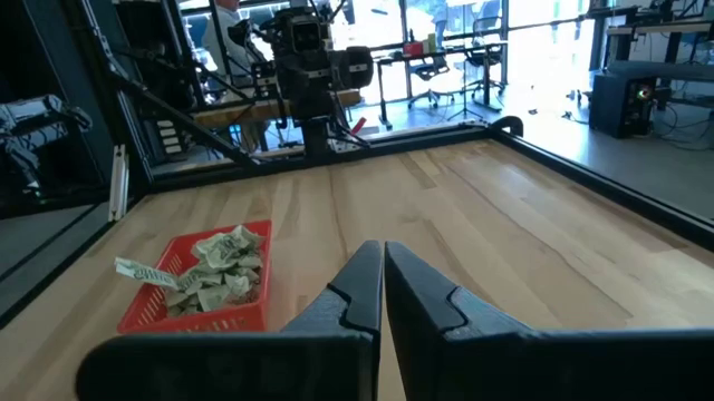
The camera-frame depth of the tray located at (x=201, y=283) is 0.339 metres.
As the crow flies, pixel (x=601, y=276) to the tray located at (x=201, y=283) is 0.376 metres.
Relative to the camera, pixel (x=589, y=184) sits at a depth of 0.498 metres.
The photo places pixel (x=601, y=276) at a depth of 0.339 metres.
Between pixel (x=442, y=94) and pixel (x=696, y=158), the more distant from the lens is pixel (x=442, y=94).
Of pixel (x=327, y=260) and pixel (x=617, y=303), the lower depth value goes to pixel (x=617, y=303).
